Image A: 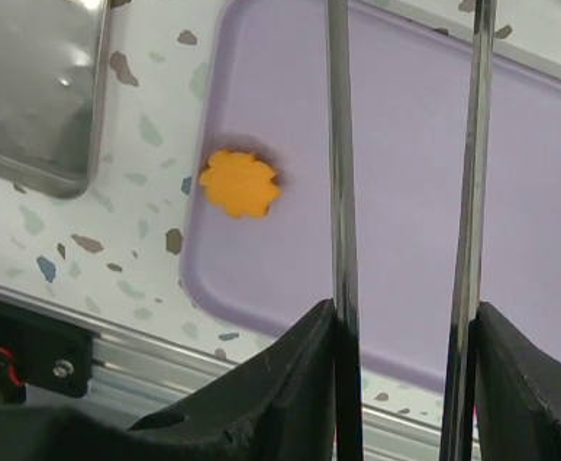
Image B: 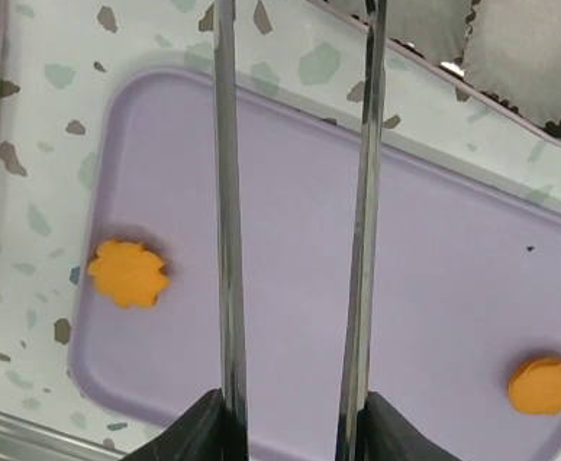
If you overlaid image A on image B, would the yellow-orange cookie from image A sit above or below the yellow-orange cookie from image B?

Above.

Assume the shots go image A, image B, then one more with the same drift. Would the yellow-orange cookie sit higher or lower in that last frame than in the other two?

Lower.

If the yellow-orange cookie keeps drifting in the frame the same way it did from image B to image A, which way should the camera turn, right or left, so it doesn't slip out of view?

Right.

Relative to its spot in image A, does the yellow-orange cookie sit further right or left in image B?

Left.

